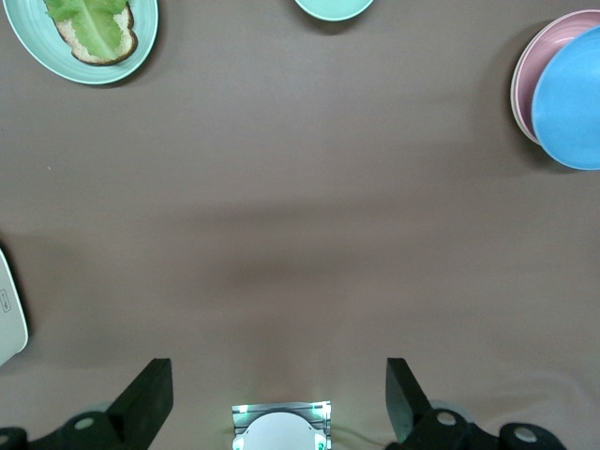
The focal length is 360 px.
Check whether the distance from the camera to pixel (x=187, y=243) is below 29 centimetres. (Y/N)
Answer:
N
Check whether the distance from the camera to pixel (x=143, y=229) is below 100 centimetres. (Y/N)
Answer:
Y
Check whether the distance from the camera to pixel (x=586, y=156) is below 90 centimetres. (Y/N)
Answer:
Y
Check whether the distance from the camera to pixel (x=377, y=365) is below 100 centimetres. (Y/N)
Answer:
Y
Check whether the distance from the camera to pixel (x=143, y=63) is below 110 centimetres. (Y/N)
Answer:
Y
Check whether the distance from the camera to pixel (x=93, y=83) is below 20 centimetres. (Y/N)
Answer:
N
